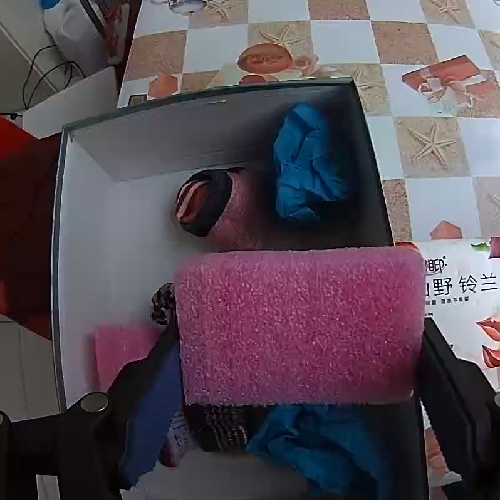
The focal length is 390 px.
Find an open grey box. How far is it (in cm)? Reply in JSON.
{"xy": [59, 239], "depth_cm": 21.0}
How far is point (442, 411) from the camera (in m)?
0.083
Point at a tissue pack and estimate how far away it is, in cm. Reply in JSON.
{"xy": [498, 295], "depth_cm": 23.4}
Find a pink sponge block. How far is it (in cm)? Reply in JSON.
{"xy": [301, 323], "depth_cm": 9.9}
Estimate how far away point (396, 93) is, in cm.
35.0
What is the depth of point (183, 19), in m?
0.372
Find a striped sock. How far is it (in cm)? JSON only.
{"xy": [210, 210], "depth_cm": 26.7}
